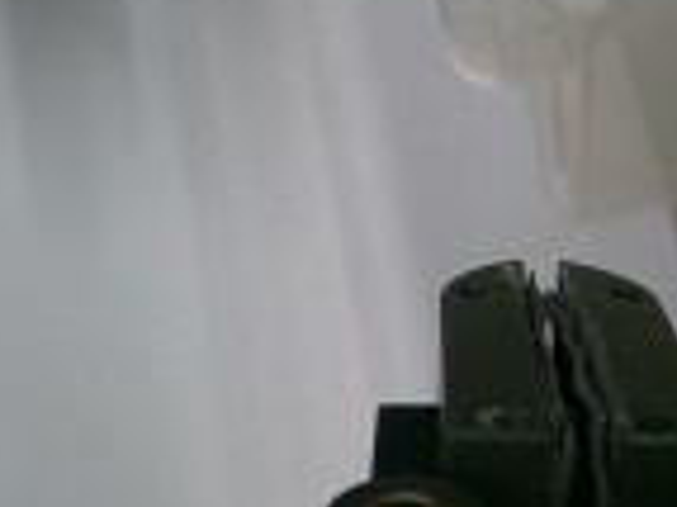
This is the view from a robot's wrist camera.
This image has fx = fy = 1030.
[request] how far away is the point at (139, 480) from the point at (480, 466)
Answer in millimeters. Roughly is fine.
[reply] 256
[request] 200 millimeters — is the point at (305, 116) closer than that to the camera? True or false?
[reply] false
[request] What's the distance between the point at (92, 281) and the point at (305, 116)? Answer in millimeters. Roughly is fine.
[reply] 88
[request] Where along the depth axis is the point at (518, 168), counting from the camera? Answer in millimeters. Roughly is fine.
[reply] 332
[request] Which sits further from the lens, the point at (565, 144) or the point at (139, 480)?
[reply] point at (139, 480)
